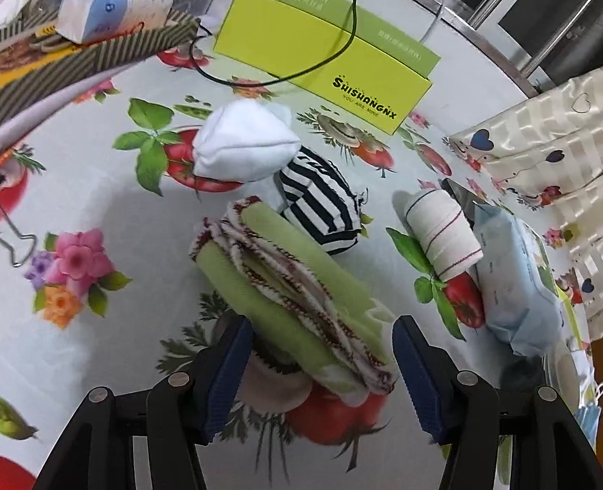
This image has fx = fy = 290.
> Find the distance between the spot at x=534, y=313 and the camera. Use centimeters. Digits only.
17.9
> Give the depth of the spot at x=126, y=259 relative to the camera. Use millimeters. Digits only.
129
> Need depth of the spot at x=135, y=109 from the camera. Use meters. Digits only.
0.189
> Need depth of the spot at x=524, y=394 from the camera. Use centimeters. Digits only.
6.1
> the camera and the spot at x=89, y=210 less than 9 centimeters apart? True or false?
False
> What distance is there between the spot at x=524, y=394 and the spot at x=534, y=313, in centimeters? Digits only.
17.2
